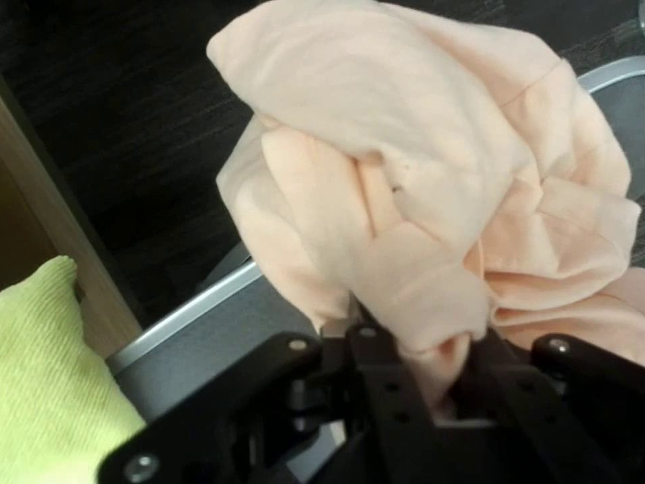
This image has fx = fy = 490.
What's the depth of the peach cloth @ (410, 148) in this frame, in centimetres?
Approximately 15.2 cm.

What's the depth of the yellow towel @ (28, 376) in this frame, in centimetres?
Approximately 18.2 cm.

What's the depth of point (95, 19) in this frame, in centimetres?
Approximately 113.7 cm.

What's the depth of point (150, 110) in this frame, in centimetres?
Approximately 119.7 cm.

What's the depth of point (480, 177) in this frame, in centimetres?
Approximately 15.4 cm.

What's the depth of point (441, 207) in this frame, in centimetres?
Approximately 14.9 cm.

Work out how far point (338, 101) is from the camera's viewpoint. Measure in centimetres.
15.7 cm.

Depth estimate for point (96, 441), please. Measure in centimetres.
19.3 cm, roughly.

